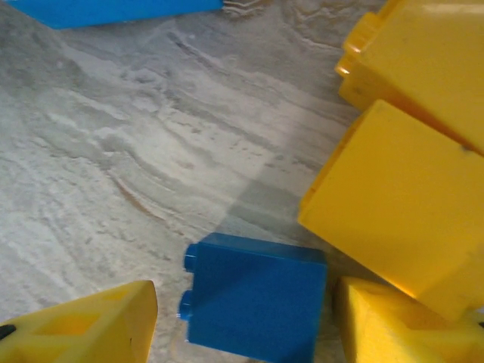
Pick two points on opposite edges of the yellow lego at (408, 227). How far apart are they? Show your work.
Actual size ≈ 3.1 cm
Edges: (378, 274), (461, 147)
Apparent size = √((461 - 378)² + (274 - 147)²) = 152 px
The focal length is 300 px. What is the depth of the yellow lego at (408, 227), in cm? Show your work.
Depth = focal length · actual size / apparent size = 300 · 3.1 / 152 = 6.1 cm
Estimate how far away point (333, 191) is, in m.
0.065
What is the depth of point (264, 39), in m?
0.096
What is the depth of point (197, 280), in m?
0.087
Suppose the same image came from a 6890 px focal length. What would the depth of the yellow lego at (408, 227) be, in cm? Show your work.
Depth = focal length · actual size / apparent size = 6890 · 3.1 / 152 = 140.5 cm
